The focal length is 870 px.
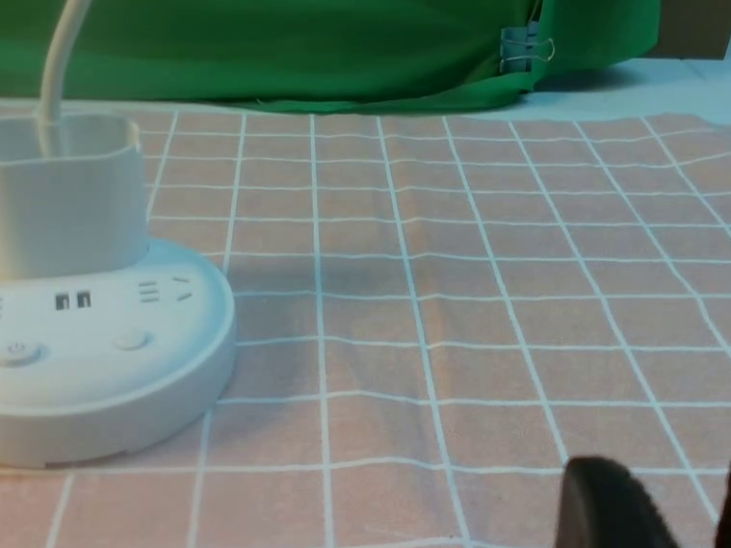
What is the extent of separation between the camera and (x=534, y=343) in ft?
1.33

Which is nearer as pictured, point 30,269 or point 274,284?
point 30,269

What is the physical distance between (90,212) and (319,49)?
29.9 cm

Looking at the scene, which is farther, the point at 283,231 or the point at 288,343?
the point at 283,231

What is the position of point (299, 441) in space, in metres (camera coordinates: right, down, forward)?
(-0.026, 0.066, 0.340)

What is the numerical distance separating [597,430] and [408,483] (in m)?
0.09

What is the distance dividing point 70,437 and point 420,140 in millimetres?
343

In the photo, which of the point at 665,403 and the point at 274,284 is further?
the point at 274,284

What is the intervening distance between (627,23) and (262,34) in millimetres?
274

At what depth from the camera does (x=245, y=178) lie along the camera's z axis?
0.53m

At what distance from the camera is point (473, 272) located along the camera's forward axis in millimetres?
452

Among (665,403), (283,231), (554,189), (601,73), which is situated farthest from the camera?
(601,73)

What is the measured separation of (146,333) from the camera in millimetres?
342

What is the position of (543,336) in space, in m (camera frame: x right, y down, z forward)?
(0.083, 0.029, 0.410)

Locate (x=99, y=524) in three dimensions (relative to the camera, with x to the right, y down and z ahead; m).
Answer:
(-0.092, 0.087, 0.301)

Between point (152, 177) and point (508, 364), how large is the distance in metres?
0.25

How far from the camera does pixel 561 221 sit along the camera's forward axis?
1.653 ft

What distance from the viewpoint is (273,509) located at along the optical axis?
1.019 ft

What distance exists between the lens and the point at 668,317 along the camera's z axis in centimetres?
42.7

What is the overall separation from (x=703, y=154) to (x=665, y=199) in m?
0.08

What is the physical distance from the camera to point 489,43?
632 mm

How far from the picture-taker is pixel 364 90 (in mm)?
627

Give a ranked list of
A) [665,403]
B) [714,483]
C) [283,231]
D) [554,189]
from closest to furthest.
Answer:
1. [714,483]
2. [665,403]
3. [283,231]
4. [554,189]
